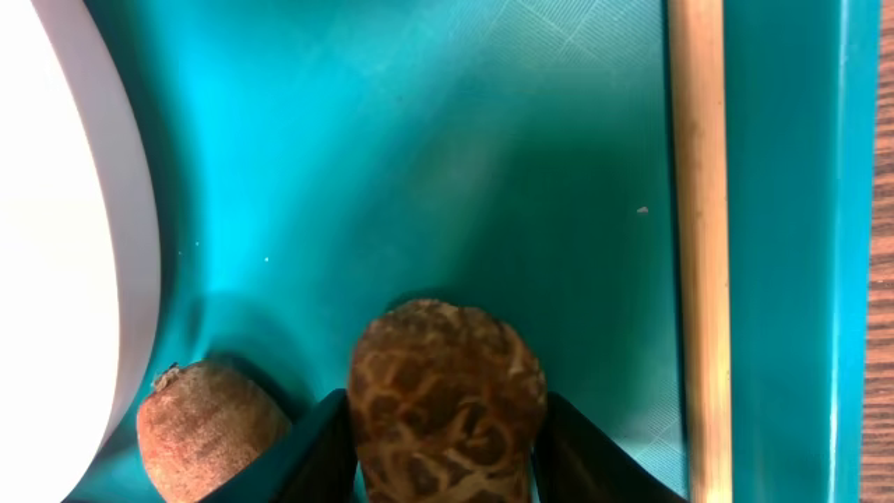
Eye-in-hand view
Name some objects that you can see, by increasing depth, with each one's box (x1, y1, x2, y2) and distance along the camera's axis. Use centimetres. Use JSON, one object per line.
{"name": "wooden stick", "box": [668, 0, 732, 503], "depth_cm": 7.1}
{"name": "teal plastic tray", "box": [87, 0, 879, 502], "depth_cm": 9.3}

